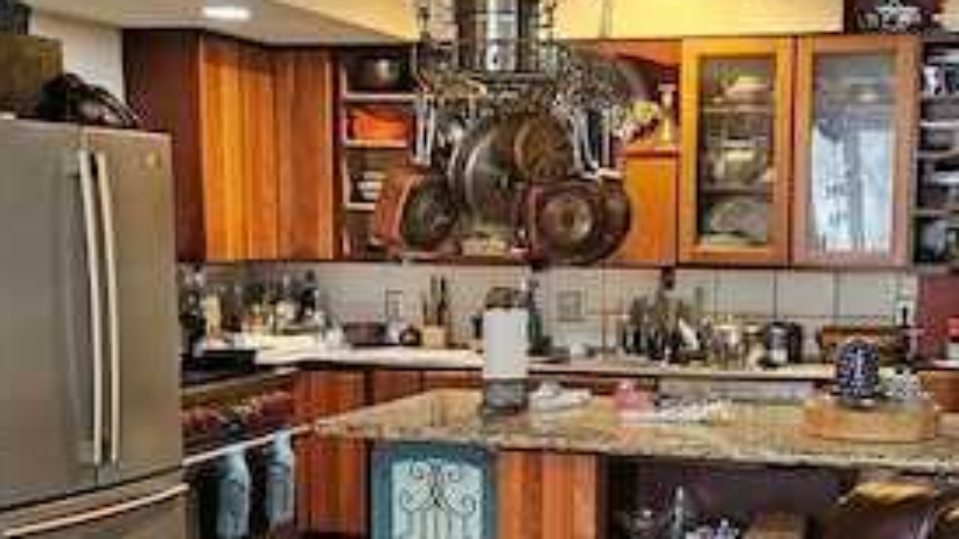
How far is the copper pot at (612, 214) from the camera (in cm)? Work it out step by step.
Endpoints: (615, 176), (612, 258)
Real span ≈ 31.9 cm
Span in the image = √((615 − 612)² + (258 − 176)²) = 82 px
Focal length ≈ 1480 px
Depth = focal length × real span ÷ span in the image = 1480 × 31.9 ÷ 82 = 575.8 cm
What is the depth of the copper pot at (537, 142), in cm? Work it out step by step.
Endpoints: (499, 147), (574, 147)
Real span ≈ 23.1 cm
Span in the image = 574 − 499 = 75 px
Depth = focal length × real span ÷ span in the image = 1480 × 23.1 ÷ 75 = 455.8 cm
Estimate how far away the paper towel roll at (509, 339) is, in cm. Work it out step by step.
Endpoints: (505, 307), (506, 382)
Real span ≈ 22.9 cm
Span in the image = √((506 − 505)² + (382 − 307)²) = 75 px
Depth = focal length × real span ÷ span in the image = 1480 × 22.9 ÷ 75 = 451.9 cm
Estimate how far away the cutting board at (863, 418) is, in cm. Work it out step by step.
Endpoints: (803, 418), (942, 428)
Real span ≈ 37.3 cm
Span in the image = √((942 − 803)² + (428 − 418)²) = 139 px
Depth = focal length × real span ÷ span in the image = 1480 × 37.3 ÷ 139 = 397.2 cm
